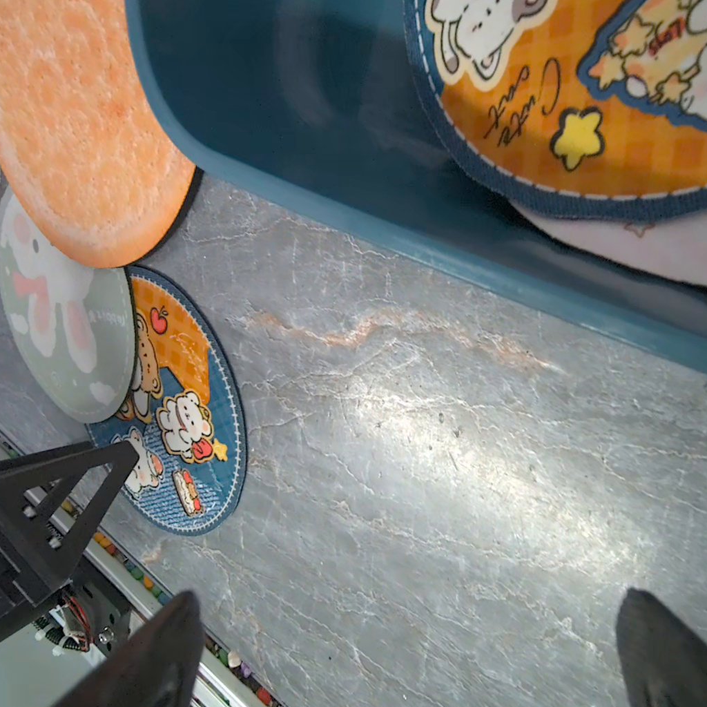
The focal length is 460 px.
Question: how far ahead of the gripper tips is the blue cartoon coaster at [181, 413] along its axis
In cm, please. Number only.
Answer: 19.3

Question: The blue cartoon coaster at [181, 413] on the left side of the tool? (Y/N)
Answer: Y

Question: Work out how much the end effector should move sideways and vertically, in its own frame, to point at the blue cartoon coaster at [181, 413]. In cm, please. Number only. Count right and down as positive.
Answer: [-14.8, 7.6]

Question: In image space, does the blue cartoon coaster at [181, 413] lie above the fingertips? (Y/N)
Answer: Y

